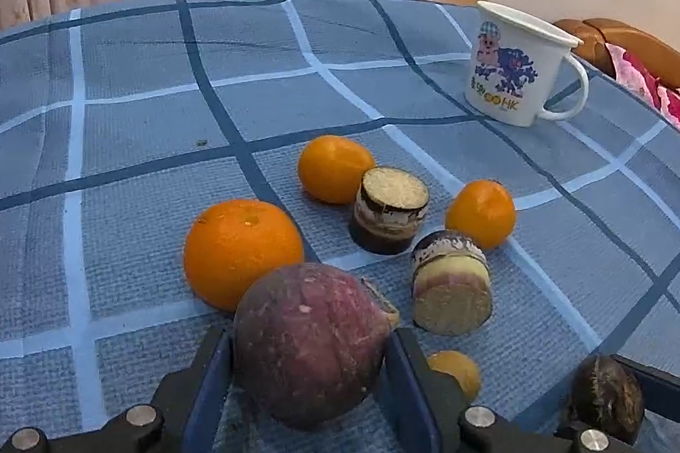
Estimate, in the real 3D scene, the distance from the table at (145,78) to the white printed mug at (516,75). About 12.3 inches.
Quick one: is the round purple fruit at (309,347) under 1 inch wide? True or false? False.
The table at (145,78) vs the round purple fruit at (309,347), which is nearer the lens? The round purple fruit.
